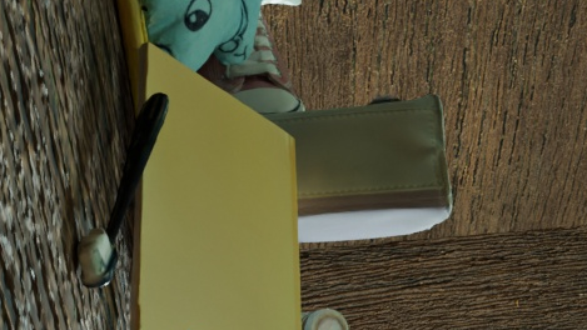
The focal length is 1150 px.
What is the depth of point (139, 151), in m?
0.539
